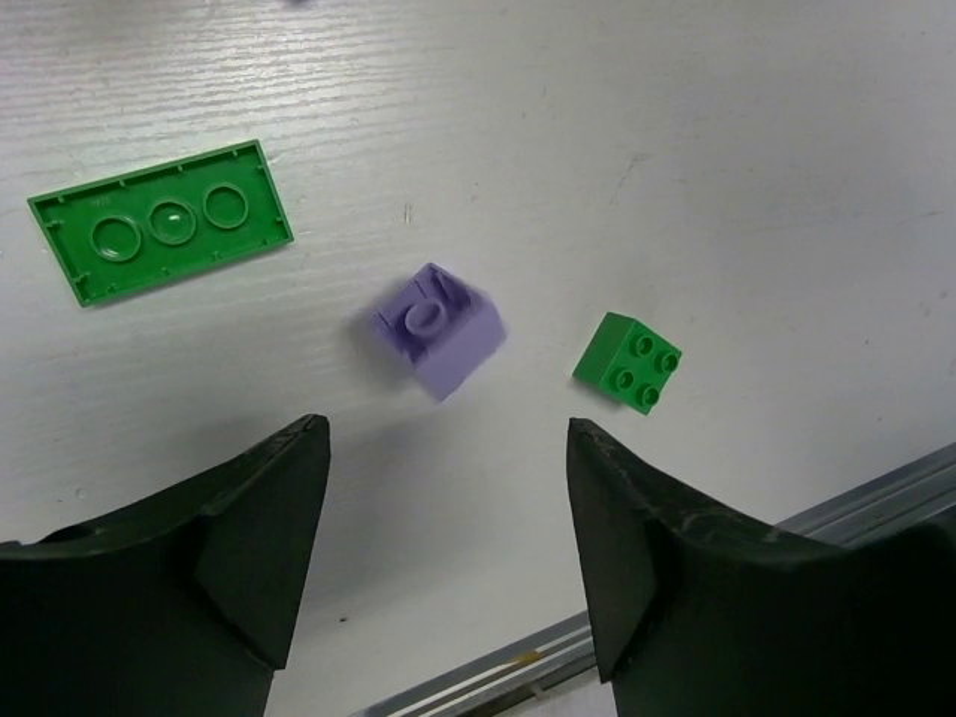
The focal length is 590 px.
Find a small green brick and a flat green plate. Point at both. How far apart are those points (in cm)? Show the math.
Small green brick: pixel (628, 363), depth: about 24.1 cm
Flat green plate: pixel (159, 223), depth: about 17.4 cm
Offset in the image plane: about 16.4 cm
Depth offset = 24.1 - 17.4 = 6.7 cm
Straight-line distance = sqrt(offset in the image plane^2 + depth offset^2) = sqrt(16.4^2 + 6.7^2) = 17.7 cm
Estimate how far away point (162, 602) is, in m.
0.07
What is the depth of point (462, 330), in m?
0.19
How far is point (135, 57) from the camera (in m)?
0.17
